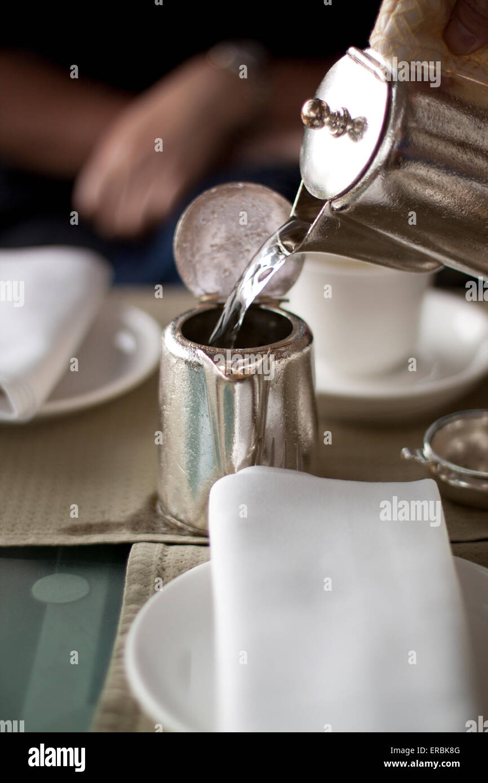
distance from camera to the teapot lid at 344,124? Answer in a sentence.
From the viewpoint of this photo, the teapot lid at 344,124 is 48.6 cm away.
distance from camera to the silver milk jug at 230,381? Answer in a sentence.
From the viewpoint of this photo, the silver milk jug at 230,381 is 51.8 cm away.
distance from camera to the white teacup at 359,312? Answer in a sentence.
From the viewpoint of this photo, the white teacup at 359,312 is 68.9 cm away.
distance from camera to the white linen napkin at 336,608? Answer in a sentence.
From the viewpoint of this photo, the white linen napkin at 336,608 is 44.2 cm away.
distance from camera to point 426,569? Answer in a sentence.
From the viewpoint of this photo, point 426,569 is 45.6 cm away.
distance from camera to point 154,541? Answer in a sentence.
From the viewpoint of this photo, point 154,541 is 55.1 cm away.
